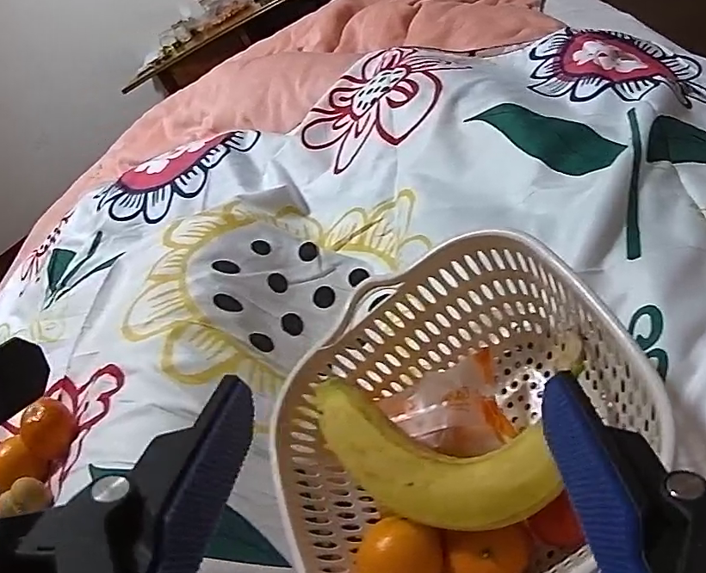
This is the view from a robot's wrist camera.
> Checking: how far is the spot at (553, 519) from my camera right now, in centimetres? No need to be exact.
20 centimetres
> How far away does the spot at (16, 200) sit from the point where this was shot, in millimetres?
3231 millimetres
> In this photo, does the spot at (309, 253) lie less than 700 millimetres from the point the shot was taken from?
yep
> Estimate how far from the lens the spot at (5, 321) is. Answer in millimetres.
703 millimetres
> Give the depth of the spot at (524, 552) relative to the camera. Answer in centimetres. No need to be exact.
20 centimetres
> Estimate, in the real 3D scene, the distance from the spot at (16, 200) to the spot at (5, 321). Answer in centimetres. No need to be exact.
322 centimetres
